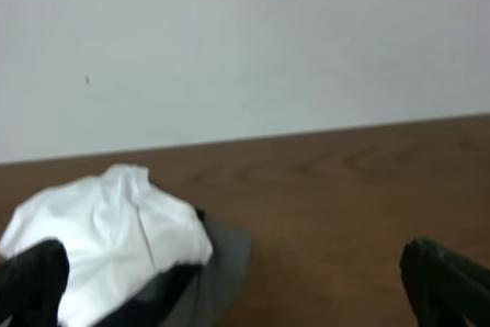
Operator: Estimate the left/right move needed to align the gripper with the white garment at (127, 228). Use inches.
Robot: 4.7 inches to the left
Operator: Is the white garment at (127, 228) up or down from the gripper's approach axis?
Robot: down
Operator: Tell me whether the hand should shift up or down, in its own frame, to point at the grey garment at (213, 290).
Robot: down
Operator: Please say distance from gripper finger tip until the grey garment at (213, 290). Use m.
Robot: 0.409 metres
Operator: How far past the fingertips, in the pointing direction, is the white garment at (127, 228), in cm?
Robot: 23.4 centimetres
